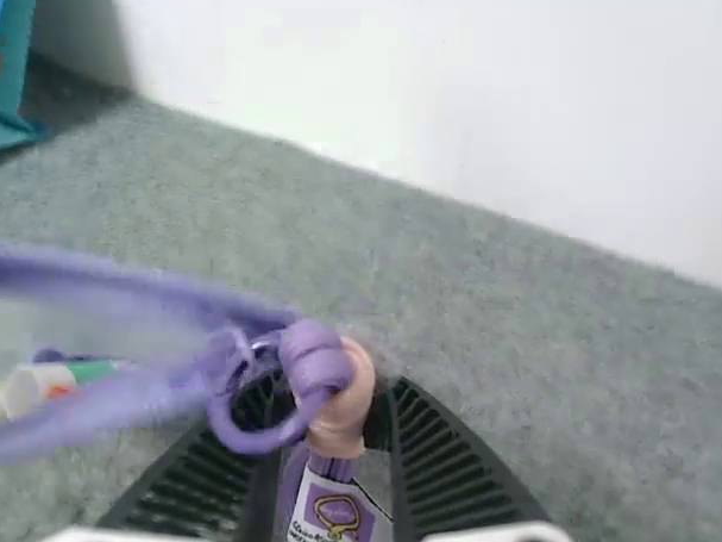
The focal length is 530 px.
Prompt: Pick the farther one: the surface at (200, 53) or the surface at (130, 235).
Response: The surface at (200, 53), by depth.

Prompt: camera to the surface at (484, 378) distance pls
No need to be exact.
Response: 13 inches, roughly.

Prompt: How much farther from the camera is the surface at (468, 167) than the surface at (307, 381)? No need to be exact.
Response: 12 inches behind.

